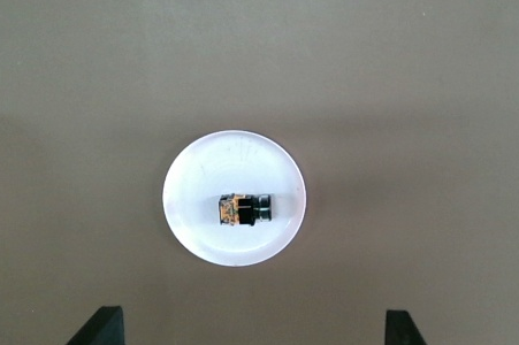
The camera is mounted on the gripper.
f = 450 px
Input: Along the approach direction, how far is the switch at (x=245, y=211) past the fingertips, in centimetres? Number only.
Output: 40.2
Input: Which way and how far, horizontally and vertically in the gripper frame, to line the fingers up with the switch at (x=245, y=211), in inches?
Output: left 1.6; down 2.1
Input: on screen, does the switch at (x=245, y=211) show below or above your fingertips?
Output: above
